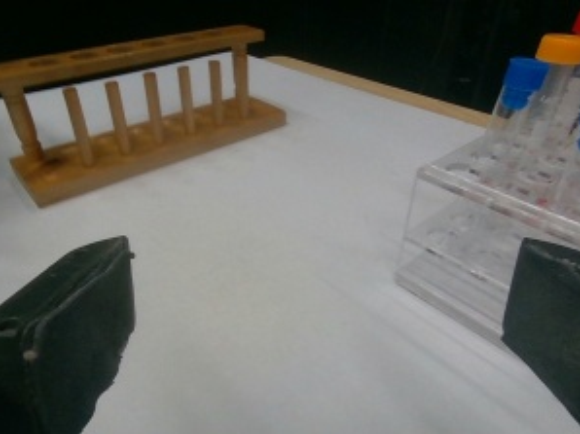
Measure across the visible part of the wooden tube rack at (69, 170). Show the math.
Actual size ≈ 19.3 cm
Opposite edges: (17, 134), (245, 75)
Size in the image = √((245 - 17)² + (134 - 75)²) = 236 px
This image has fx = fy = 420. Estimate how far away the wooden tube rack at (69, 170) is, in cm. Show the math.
Distance from the camera = focal length · actual size / size in the image = 420 · 19.3 / 236 = 34.3 cm
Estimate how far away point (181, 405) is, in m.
0.179
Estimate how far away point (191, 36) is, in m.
0.378
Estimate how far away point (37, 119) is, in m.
0.448
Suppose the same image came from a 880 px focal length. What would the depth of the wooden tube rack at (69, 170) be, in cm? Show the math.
Distance from the camera = focal length · actual size / size in the image = 880 · 19.3 / 236 = 72.0 cm
